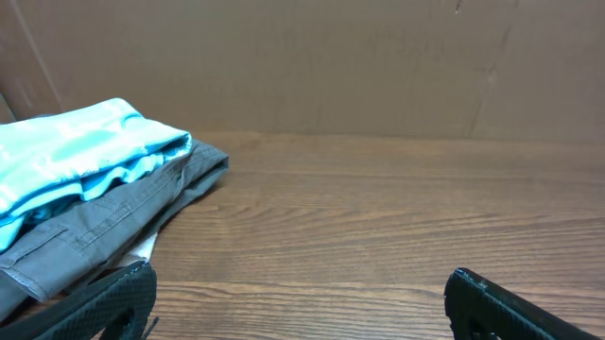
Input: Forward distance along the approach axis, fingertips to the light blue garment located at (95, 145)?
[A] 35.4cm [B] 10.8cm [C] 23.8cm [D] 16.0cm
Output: C
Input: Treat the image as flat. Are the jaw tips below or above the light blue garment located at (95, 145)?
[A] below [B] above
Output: A
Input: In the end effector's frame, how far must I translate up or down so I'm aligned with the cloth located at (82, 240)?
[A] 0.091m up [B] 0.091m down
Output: B
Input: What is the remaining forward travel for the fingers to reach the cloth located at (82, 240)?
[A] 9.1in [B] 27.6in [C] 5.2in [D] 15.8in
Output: C
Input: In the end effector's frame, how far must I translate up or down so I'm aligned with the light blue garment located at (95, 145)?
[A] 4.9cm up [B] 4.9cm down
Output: B
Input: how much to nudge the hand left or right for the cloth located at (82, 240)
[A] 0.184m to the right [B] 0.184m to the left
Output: B
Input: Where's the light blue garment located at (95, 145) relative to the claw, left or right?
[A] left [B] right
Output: A
